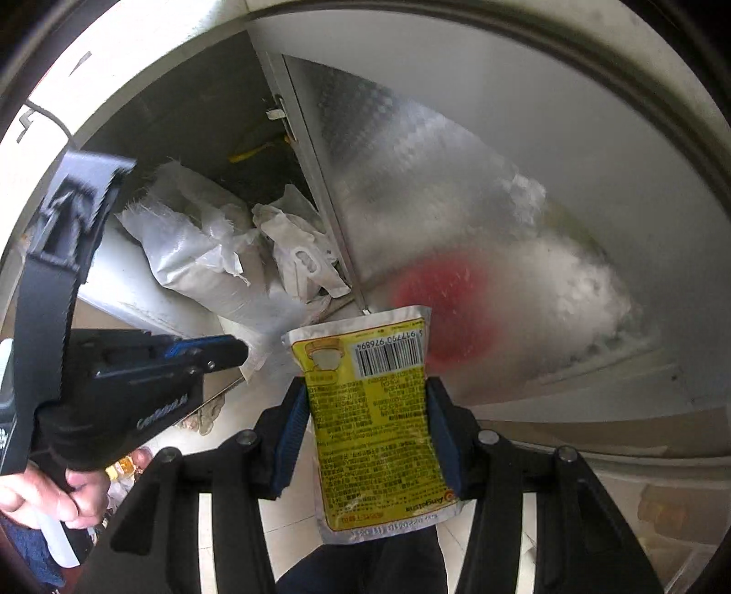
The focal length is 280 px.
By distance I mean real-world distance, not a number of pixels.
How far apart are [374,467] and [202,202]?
1.554 feet

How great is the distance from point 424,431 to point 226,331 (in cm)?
65.3

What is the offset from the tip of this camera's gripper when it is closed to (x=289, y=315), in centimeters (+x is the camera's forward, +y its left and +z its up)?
(51.7, 18.7, 2.9)

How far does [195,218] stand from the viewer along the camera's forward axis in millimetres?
379

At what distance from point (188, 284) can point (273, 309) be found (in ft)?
0.805

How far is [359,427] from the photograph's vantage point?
10.2 centimetres

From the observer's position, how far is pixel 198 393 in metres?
0.099

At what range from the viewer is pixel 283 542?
568 mm

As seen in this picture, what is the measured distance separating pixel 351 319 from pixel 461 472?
0.238ft

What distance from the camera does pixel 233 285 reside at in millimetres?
491

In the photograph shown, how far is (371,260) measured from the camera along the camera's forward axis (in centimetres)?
36.0

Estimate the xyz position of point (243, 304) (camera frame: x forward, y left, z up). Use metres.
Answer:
(0.556, 0.268, 0.017)

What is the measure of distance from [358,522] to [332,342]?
0.076 m

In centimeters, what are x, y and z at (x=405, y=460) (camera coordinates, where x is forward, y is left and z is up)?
(9.6, -1.4, -5.7)

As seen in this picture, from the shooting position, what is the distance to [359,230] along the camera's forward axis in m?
0.316

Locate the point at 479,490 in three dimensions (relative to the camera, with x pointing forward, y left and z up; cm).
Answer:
(6.0, -3.1, -4.9)

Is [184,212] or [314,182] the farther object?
[184,212]

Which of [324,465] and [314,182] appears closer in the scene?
[324,465]

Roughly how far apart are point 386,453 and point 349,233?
0.323 meters

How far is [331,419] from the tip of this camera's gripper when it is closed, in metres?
0.031

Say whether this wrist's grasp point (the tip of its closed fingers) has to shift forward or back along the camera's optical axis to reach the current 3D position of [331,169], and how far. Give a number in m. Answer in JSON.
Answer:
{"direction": "forward", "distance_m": 0.131}

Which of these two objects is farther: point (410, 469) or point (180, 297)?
point (180, 297)

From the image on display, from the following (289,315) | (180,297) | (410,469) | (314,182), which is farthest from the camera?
(289,315)

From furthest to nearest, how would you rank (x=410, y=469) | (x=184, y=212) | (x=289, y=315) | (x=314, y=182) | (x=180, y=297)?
(x=289, y=315) > (x=180, y=297) > (x=184, y=212) > (x=314, y=182) > (x=410, y=469)

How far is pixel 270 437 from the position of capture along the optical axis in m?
0.075

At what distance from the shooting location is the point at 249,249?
0.476 metres

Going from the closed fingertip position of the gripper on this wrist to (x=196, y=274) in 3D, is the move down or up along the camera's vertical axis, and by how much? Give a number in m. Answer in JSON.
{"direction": "up", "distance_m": 0.102}
